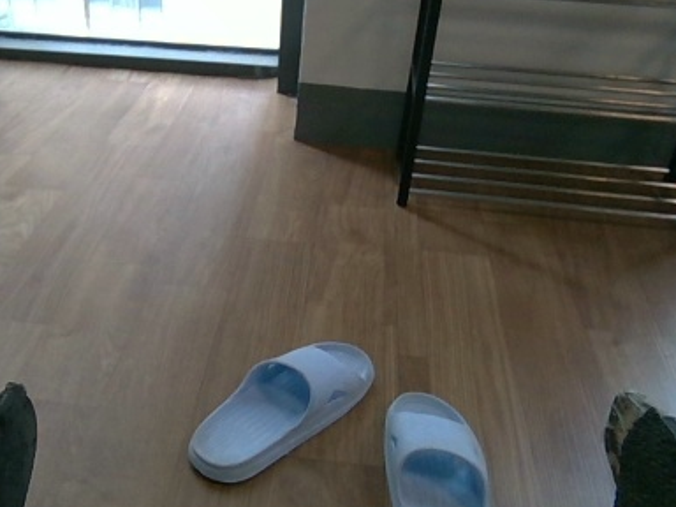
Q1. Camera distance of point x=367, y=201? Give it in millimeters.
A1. 1211 mm

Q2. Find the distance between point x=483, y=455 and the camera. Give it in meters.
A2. 0.755 m

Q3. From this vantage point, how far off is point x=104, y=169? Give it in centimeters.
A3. 125.1 cm

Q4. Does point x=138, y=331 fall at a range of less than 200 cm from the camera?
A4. Yep

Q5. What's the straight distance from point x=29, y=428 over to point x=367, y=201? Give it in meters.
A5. 1.127 m

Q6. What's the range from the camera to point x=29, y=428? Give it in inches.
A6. 3.7 in

